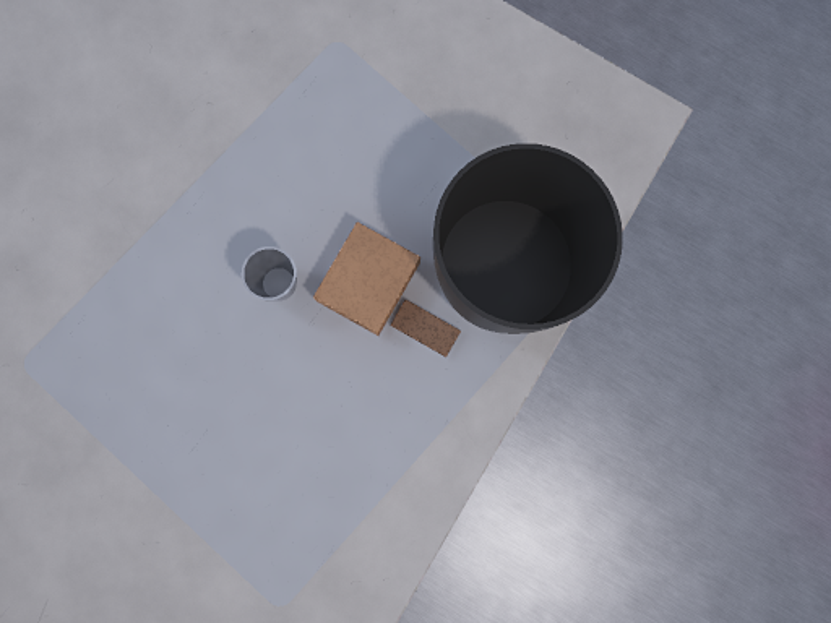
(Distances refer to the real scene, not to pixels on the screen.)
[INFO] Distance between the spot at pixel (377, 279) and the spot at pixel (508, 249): 0.13 m
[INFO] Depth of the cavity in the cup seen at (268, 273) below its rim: 0.06 m
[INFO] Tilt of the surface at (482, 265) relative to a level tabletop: 0°
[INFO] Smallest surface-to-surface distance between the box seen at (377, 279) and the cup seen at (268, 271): 0.02 m
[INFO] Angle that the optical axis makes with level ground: 83°
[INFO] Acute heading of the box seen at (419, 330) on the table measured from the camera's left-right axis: 30°
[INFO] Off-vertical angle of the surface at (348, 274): 90°
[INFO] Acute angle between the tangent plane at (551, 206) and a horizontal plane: 83°
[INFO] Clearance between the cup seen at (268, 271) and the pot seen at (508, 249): 0.12 m
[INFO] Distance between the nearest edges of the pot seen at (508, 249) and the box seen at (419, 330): 0.01 m
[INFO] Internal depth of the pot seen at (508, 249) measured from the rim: 0.13 m
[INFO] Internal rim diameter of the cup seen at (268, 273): 0.04 m
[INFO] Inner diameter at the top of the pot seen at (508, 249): 0.14 m
